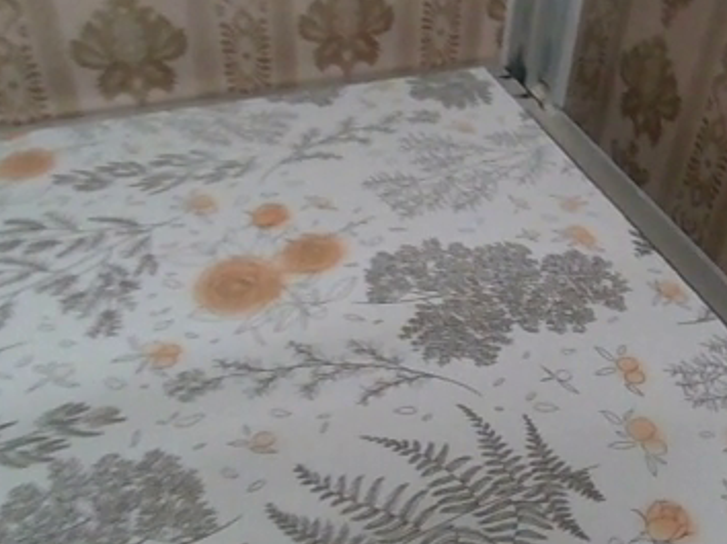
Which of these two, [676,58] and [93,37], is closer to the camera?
[676,58]

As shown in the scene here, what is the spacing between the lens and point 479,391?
1.130 feet

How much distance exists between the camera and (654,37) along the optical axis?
0.493 m

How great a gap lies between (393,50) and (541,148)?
0.154 m

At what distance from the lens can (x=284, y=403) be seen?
34.1cm

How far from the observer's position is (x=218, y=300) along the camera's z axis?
387mm

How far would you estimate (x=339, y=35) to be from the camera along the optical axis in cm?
56.6

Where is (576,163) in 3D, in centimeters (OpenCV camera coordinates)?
(13.2, -6.8, 48.8)

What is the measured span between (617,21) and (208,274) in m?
0.325

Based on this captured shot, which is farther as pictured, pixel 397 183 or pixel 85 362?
pixel 397 183

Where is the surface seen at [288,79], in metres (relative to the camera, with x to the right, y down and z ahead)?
(-0.051, -0.134, 0.574)

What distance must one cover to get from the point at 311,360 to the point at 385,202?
0.122 m

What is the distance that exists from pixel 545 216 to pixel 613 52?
0.175 meters

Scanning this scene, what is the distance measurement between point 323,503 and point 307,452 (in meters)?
0.025

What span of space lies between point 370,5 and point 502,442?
34.9 cm

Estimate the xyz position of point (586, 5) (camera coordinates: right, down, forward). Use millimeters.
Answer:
(159, -191, 561)

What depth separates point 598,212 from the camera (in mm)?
441

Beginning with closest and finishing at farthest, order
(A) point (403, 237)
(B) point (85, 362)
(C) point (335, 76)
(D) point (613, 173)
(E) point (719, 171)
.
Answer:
(B) point (85, 362) → (A) point (403, 237) → (E) point (719, 171) → (D) point (613, 173) → (C) point (335, 76)

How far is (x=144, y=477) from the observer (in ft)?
1.031

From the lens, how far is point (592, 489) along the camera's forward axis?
1.002ft

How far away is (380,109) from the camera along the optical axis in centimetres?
52.2

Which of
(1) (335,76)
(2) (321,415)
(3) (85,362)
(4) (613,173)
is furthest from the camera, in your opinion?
(1) (335,76)

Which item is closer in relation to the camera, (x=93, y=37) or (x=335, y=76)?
(x=93, y=37)
